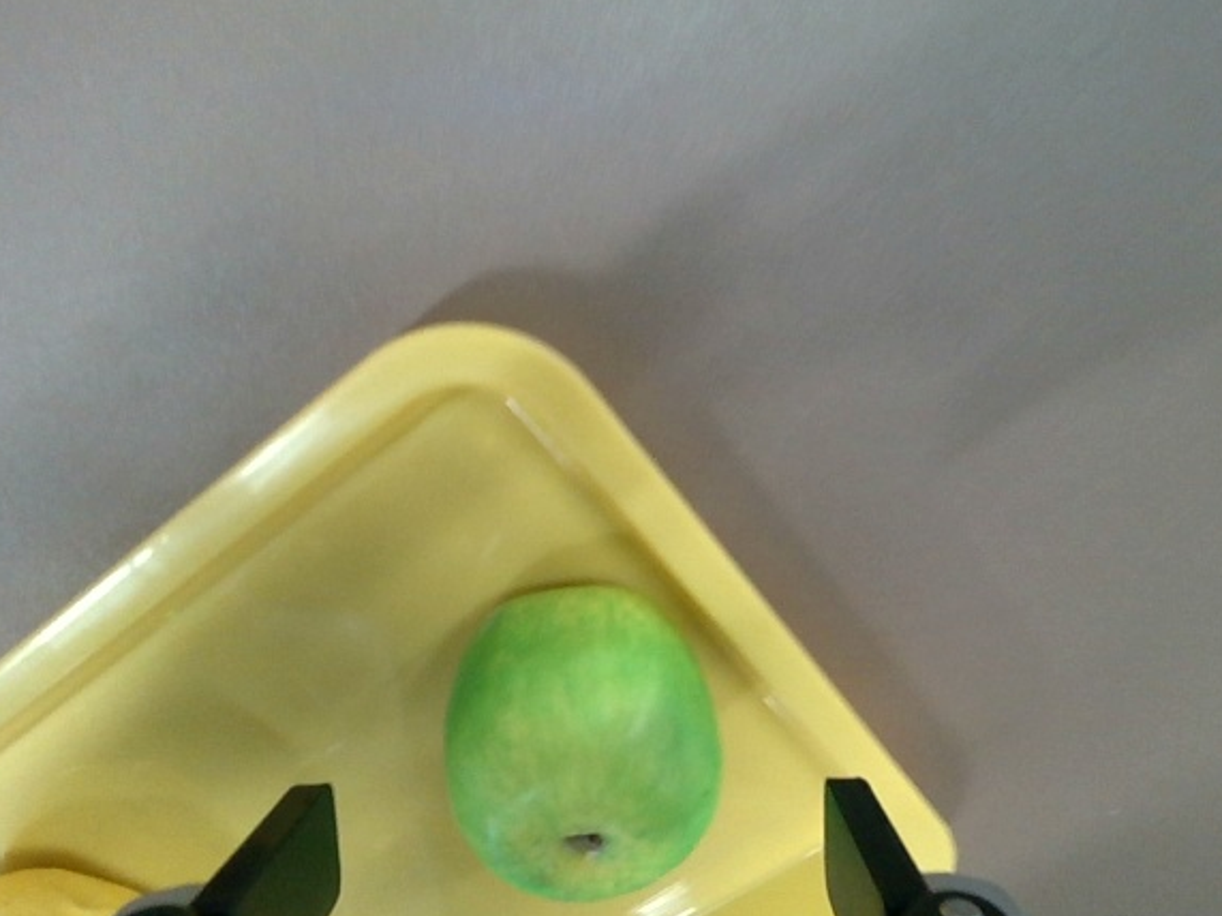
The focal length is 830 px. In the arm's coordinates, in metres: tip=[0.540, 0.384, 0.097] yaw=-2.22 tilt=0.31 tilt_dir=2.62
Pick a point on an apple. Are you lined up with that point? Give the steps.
Apple: at (583, 739)
Where the gripper would land: (583, 649)
Offset right in the image ~ 0.000 m
Offset up in the image ~ -0.013 m
Image right, in the arm's axes = (cos(yaw), sin(yaw)) = (cos(-2.22), sin(-2.22)) = (-0.605, -0.797)
Image up, in the arm's axes = (-sin(yaw), cos(yaw)) = (0.797, -0.605)
Move = offset right * image right + offset up * image up = 0.000 * (-0.605, -0.797) + (-0.013) * (0.797, -0.605) = (-0.010, 0.008) m
Goal = tip + move = (0.540, 0.384) + (-0.010, 0.008) = (0.530, 0.392) m
Length of the move = sqrt((-0.010)**2 + 0.008**2) = 0.013 m
Lined up (within 0.02 m)? 0.013 < 0.02, so yes
